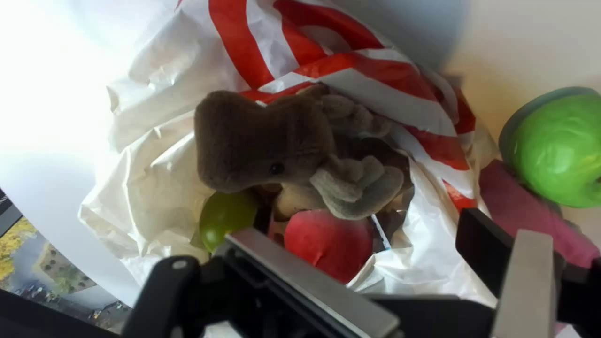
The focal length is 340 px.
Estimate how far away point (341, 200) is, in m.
0.194
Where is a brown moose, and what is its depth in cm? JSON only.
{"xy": [262, 140], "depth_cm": 16.9}
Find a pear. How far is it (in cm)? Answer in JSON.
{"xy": [225, 218], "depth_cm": 28.9}
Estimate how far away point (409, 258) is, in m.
0.266
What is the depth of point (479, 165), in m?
0.256
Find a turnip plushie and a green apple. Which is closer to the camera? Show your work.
Turnip plushie: at (328, 241), depth ≈ 27.0 cm
Green apple: at (559, 150), depth ≈ 22.9 cm
Comparison: 22.9 < 27.0
Closer to the camera: green apple
